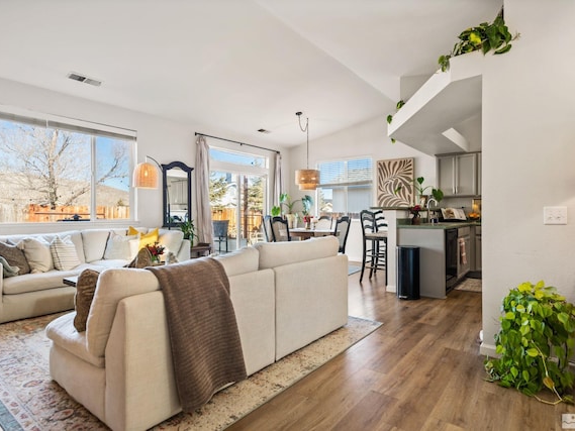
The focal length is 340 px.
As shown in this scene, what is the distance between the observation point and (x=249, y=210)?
7.73 m

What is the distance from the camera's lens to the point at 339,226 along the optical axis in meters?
5.81

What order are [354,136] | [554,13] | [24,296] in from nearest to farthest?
1. [554,13]
2. [24,296]
3. [354,136]

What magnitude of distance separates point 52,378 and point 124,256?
105 inches

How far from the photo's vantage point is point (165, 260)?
3.66 metres

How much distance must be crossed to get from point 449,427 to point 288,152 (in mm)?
7519

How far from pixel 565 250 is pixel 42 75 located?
567 cm

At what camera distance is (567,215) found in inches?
87.0

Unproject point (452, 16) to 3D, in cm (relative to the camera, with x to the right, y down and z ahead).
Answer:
(169, -203, 338)

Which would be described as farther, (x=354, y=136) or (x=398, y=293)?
(x=354, y=136)

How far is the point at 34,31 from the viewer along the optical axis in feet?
11.5

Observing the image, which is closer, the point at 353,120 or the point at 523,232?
the point at 523,232

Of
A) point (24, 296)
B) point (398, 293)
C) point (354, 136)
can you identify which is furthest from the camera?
point (354, 136)

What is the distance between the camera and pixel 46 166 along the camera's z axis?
15.9 feet

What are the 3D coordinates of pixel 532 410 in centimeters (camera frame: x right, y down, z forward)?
(138, 110, 185)

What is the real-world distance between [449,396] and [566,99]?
210 centimetres

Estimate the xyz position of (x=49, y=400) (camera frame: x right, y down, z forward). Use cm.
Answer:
(-141, 110, 206)

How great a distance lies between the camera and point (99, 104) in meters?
5.16

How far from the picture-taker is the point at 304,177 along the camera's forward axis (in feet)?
19.4

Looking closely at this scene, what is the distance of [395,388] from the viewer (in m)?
2.12

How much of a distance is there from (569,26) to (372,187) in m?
5.26

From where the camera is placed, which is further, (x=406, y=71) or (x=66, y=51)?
(x=406, y=71)

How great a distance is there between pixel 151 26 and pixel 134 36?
0.25 metres
